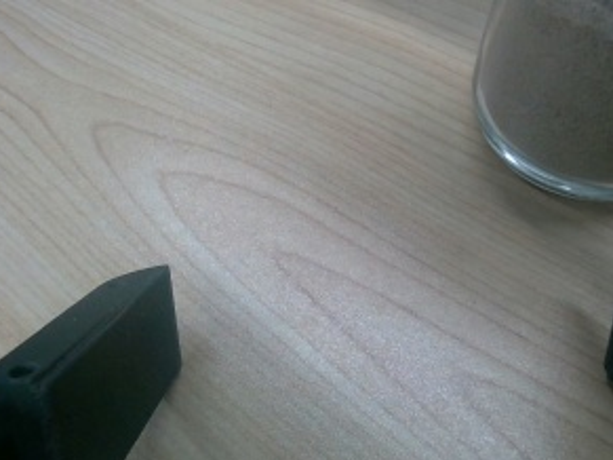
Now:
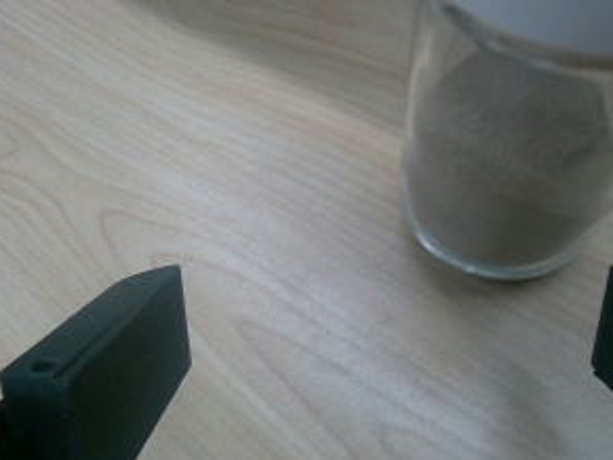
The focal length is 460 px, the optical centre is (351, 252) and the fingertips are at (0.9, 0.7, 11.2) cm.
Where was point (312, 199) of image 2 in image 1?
[357, 112]
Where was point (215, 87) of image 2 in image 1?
out of view
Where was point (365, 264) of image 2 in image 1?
[428, 187]
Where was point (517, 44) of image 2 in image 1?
out of view
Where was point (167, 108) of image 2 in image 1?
[171, 8]
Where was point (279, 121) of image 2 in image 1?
[309, 24]
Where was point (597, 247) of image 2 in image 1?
out of view
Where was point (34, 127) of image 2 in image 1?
[6, 25]
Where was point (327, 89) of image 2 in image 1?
out of view
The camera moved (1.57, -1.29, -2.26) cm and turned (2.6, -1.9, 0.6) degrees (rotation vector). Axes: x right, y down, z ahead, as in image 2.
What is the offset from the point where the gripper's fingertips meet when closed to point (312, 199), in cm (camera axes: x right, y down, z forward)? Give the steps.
In image 1: (357, 112)
Lens distortion: small
With the camera's turn undone = (357, 112) rotated by (-2.6, 1.9, -0.6) degrees = (371, 134)
Disparity in y = 134 - 199 = -65 px
Pixels from centre = 134 - 252 = -118 px
Depth = (focal length · move down - pixels from centre · move ahead) / disparity = (460 · (-1.29) - (-118) · (-2.26)) / (-65) = (-593.4 - 266.68) / (-65) = -860.08 / (-65) = 13.2 cm
Right of the camera = (x - centre x) · depth / focal length = (312 - 351) · 13.2 / 460 = -1.1 cm
Down from the camera = (y - centre y) · depth / focal length = (199 - 252) · 13.2 / 460 = -1.5 cm
Offset = (right, down, depth) - fingertips = (-1.1, -1.5, 13.2) - (0.9, 0.7, 11.2) = (-2.0, -2.2, 2.0) cm
Between the fingers? no
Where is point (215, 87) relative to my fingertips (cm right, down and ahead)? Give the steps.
In image 1: out of view, so can't triangulate
Depth ≈ 15.8 cm
Right of the camera = (x - centre x) · depth / focal length = (215 - 351) · 15.8 / 460 = -4.7 cm
Down from the camera = (y - centre y) · depth / focal length = (87 - 252) · 15.8 / 460 = -5.7 cm
Offset = (right, down, depth) - fingertips = (-4.7, -5.7, 15.8) - (0.9, 0.7, 11.2) = (-5.6, -6.4, 4.6) cm
Between the fingers? no
